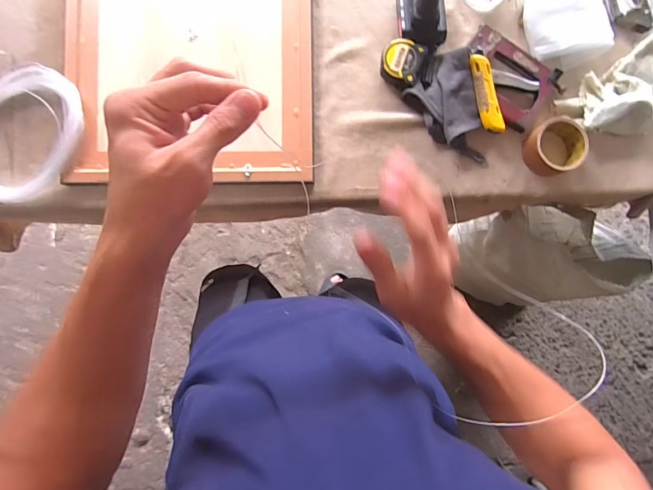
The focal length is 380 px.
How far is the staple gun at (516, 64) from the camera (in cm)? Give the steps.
Edges: (469, 42), (556, 97)
True span ≈ 17.4 cm
Apparent span = sqrt((556 - 469)^2 + (97 - 42)^2) = 103 px
Distance = focal length * true span / apparent span = 380 * 17.4 / 103 = 64.2 cm
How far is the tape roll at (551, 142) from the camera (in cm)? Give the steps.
Edges: (522, 146), (589, 146)
True span ≈ 10.9 cm
Apparent span = 589 - 522 = 67 px
Distance = focal length * true span / apparent span = 380 * 10.9 / 67 = 61.8 cm
